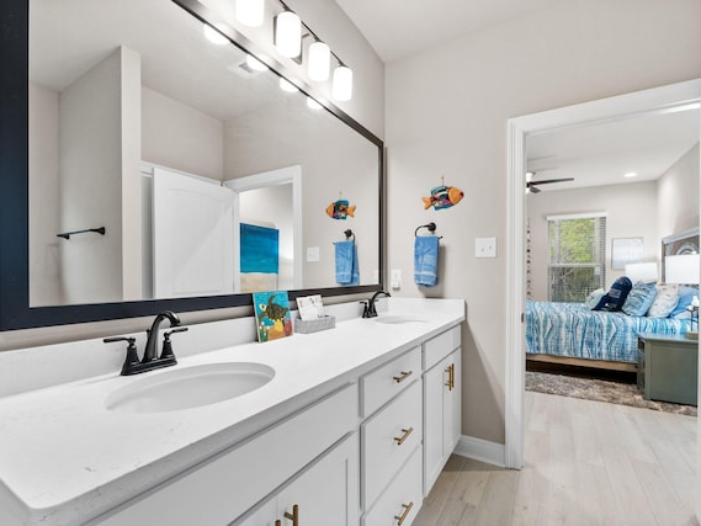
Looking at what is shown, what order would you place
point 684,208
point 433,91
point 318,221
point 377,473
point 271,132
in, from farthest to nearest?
point 684,208
point 433,91
point 318,221
point 271,132
point 377,473

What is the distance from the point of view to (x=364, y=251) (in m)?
2.22

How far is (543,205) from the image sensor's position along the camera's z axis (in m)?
6.09

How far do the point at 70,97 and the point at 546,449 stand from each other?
9.17 ft

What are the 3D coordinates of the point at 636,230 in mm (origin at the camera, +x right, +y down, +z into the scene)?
(4477, -502, 5363)

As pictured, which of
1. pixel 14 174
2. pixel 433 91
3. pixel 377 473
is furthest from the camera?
pixel 433 91

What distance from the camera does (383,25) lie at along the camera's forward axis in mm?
2115

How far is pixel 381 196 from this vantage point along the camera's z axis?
2.39 metres

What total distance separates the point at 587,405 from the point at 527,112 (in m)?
2.38

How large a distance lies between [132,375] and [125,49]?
36.9 inches

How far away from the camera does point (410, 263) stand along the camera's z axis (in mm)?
2332

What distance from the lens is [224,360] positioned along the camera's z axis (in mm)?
1082

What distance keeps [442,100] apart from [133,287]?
6.70ft

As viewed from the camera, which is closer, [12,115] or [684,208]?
[12,115]

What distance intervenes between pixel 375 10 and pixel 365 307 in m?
1.73

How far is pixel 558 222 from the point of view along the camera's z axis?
6040 millimetres

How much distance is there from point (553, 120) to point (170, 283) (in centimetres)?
203

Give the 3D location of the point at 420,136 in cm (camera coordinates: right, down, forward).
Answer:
(47, -84, 231)

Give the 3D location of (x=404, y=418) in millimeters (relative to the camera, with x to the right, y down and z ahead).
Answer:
(211, 599, 1342)

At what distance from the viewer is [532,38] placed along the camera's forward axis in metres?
1.97

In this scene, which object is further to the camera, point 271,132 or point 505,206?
point 505,206

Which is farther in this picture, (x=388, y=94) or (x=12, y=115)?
(x=388, y=94)

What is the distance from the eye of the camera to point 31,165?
851mm
